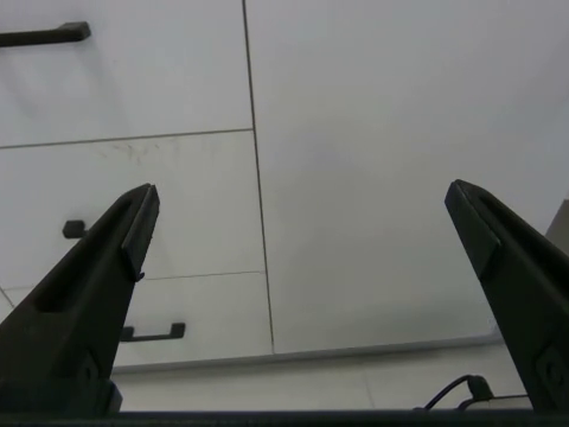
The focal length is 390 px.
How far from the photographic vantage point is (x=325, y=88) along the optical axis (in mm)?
381

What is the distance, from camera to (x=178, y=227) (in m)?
0.473

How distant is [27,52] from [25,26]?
0.022 metres

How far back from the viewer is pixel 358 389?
71.3cm

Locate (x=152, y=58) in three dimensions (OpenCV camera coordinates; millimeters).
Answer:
(-120, -140, 352)

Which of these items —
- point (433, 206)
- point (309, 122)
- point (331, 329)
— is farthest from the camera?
point (331, 329)

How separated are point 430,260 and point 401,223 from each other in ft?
0.296

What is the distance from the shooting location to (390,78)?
1.248 feet

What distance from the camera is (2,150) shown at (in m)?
0.398

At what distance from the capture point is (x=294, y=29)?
34.6 cm

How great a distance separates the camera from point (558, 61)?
38.6cm

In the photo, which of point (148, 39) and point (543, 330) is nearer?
point (543, 330)

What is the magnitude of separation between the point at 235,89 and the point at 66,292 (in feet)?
1.038

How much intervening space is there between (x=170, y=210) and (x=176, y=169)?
2.33 inches

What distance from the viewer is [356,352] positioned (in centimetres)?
76.2

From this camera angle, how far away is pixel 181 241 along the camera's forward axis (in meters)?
0.487

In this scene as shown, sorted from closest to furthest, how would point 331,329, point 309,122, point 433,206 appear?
point 309,122, point 433,206, point 331,329

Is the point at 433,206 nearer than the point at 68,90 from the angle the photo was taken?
No

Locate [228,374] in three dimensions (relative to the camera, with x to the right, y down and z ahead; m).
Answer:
(-0.108, 0.307, 0.735)

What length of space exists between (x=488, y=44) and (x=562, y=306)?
1.203 feet

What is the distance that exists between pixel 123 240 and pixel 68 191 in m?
0.385

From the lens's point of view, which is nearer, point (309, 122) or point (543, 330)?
point (543, 330)

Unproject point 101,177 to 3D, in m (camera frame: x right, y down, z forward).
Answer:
(-0.201, -0.040, 0.423)
